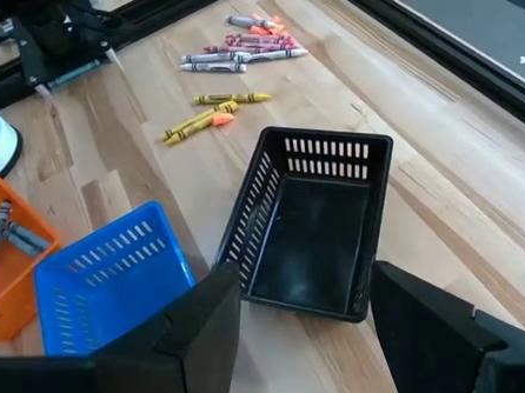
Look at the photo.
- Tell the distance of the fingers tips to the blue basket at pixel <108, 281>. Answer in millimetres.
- ~290 millimetres
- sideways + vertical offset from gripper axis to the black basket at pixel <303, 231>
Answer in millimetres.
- right: 14 millimetres; down: 80 millimetres
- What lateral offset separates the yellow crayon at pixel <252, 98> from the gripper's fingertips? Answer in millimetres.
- left: 37 millimetres
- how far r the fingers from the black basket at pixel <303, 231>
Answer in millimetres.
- ~230 millimetres
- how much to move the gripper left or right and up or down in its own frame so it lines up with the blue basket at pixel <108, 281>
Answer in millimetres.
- left: 162 millimetres; down: 126 millimetres
